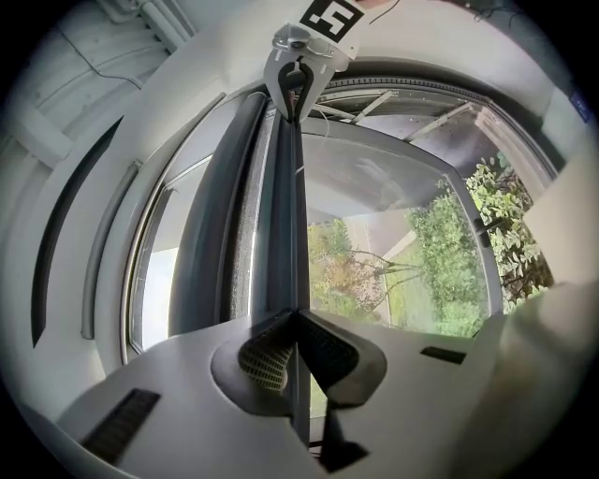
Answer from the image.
What depth would a depth sensor at the camera report for the bar at x=284, y=224? I need it in cm. Round it. Digits only. Write "not visible" for anything that's not in the picture. 13
What's the distance to point x=219, y=121 from the camera position? I need it in cm. Round it. Digits only. 32
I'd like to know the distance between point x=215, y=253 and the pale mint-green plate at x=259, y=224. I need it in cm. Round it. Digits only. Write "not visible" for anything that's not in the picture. not visible
